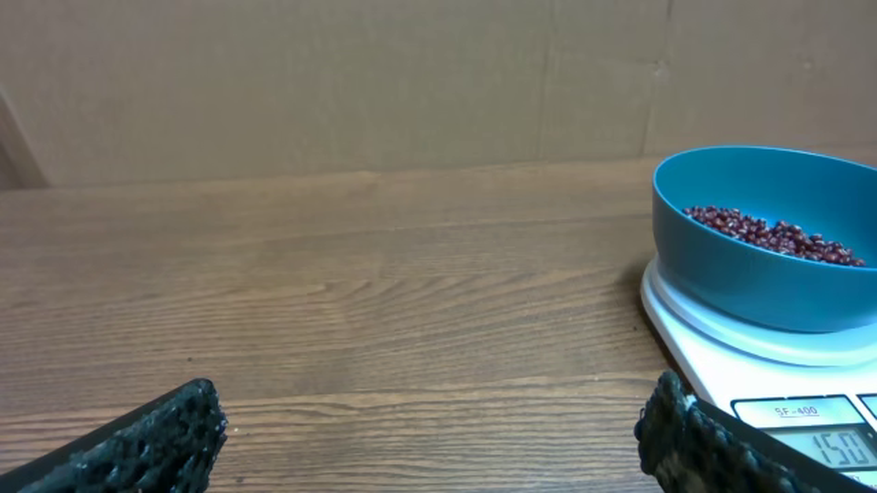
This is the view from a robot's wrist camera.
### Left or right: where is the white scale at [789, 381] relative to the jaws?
right

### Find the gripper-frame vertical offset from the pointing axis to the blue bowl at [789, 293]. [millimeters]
56 millimeters down

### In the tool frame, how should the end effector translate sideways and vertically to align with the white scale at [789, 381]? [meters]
0.209 meters to the right and 0.115 meters down

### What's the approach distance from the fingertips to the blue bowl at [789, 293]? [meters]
0.135 meters

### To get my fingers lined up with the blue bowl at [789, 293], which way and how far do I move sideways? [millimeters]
192 millimeters to the right

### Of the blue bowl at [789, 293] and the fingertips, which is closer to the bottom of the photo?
the fingertips

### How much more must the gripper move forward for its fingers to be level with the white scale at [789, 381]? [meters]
0.131 meters

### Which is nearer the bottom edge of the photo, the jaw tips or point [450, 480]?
point [450, 480]

